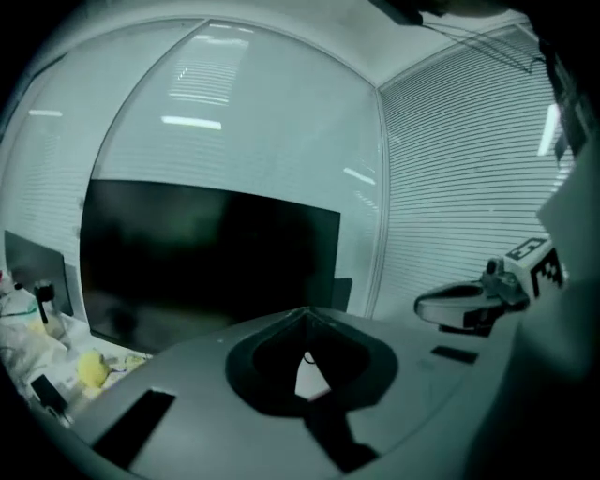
[request] Does the monitor at (207,258) fall at a range of less than 0.3m from the camera?
[reply] yes
[request] From the camera, how far is the spot at pixel (389,126)? Use a full sentence.
[reply] From the viewpoint of this photo, the spot at pixel (389,126) is 0.685m away.
[request] In this picture, how far from the camera is the spot at pixel (404,288)? Use a full sentence.
[reply] The distance between the camera and the spot at pixel (404,288) comes out to 0.579m.
[request] For this image, determine the depth of the spot at pixel (353,139). Use a full sentence.
[reply] From the lens, the spot at pixel (353,139) is about 0.660m away.
[request] Please compare the spot at pixel (269,112) and the spot at pixel (412,204) and say which is nearer to the camera. Use a full sentence.
[reply] Weighing the spot at pixel (269,112) against the spot at pixel (412,204) for camera distance, the nearer is the spot at pixel (269,112).
